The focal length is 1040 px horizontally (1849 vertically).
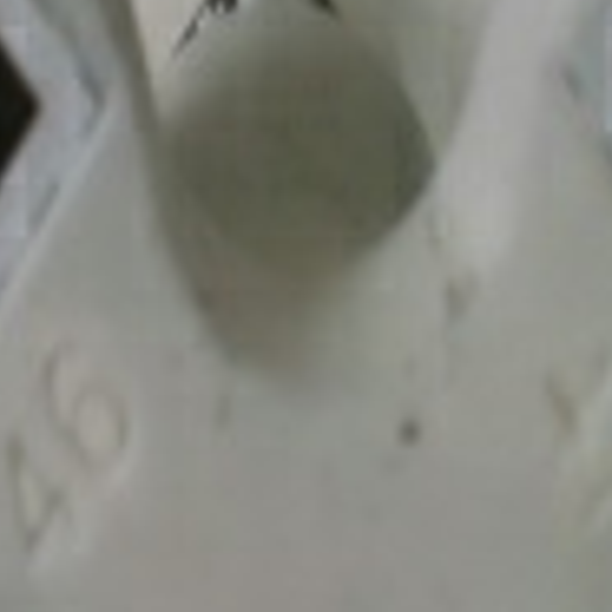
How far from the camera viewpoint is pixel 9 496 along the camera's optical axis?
0.067 meters

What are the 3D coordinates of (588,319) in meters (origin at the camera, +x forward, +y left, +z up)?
(0.067, -0.018, 0.000)

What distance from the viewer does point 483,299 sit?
67 mm

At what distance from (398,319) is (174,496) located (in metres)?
0.016

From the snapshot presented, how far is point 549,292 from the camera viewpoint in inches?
2.61

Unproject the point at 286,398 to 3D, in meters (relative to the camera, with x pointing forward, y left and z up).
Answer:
(0.068, 0.001, -0.003)

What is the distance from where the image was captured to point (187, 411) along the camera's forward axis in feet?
0.220

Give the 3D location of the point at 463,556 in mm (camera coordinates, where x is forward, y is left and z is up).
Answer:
(72, -11, -9)

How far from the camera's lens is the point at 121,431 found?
6.7 centimetres

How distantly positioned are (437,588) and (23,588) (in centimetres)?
2.8

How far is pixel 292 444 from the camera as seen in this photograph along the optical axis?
2.70 inches

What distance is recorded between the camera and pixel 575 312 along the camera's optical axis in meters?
0.067

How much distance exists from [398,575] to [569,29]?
0.94 inches

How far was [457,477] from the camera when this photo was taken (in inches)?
2.76

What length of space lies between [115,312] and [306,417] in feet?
0.043

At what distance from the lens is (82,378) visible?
65 millimetres
